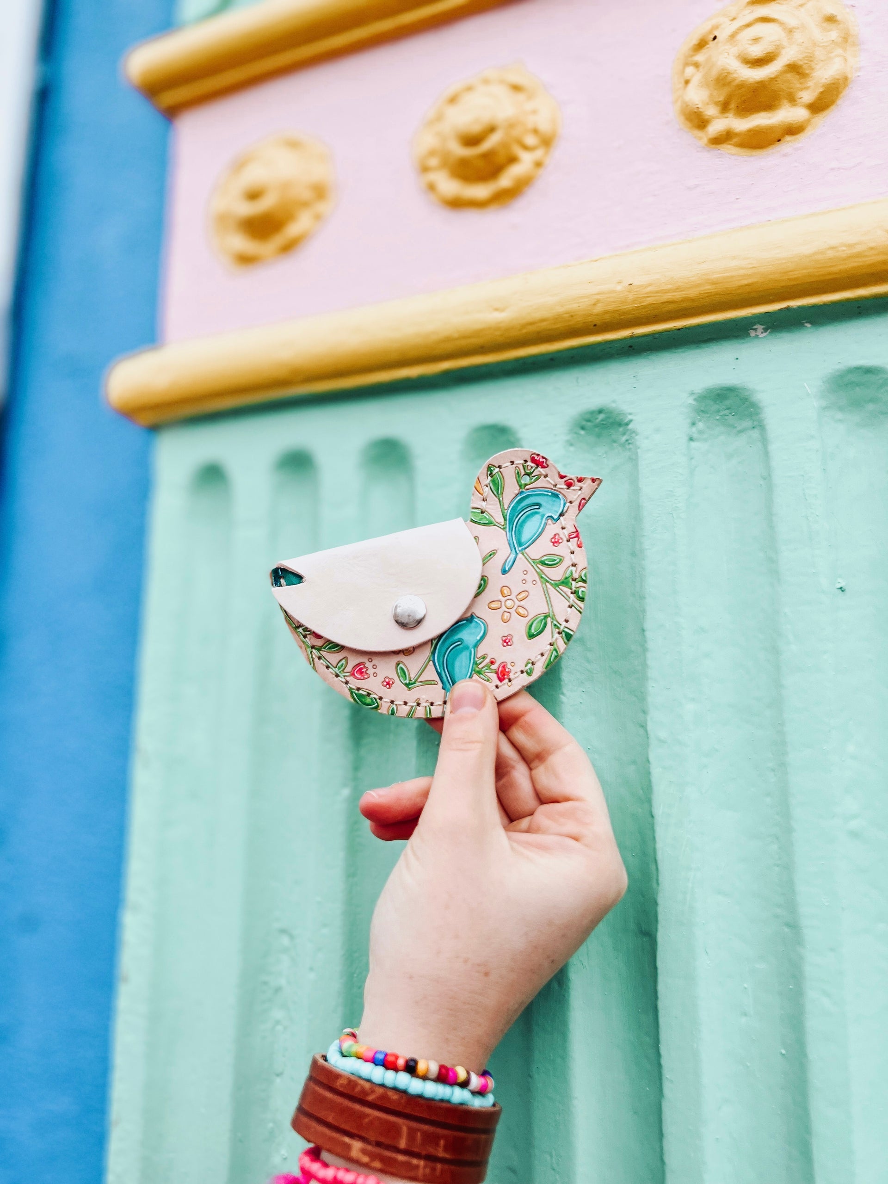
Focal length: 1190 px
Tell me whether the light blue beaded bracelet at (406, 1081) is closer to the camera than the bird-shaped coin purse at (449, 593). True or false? True.
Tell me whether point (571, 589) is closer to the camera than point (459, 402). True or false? True.
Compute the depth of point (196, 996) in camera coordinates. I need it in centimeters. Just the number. 47.8
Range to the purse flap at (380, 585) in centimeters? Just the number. 43.0
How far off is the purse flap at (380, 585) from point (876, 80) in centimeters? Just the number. 26.3
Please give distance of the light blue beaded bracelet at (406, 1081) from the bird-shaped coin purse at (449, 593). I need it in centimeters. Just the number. 16.2
